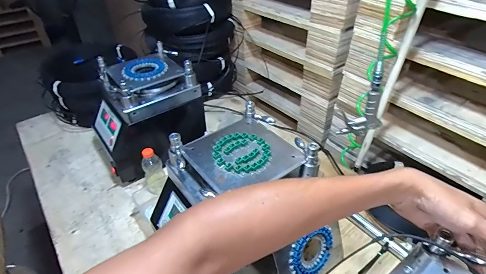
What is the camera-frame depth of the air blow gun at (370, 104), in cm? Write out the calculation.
Edge pixels: (383, 64), (335, 134)
Physical size parallel to the image plane ~ 18.0 cm
Apparent size = sqrt((383 - 335)**2 + (134 - 64)**2) = 85 px
Focal length ~ 300 px
Depth = focal length * physical size / apparent size = 300 * 18.0 / 85 = 63.5 cm
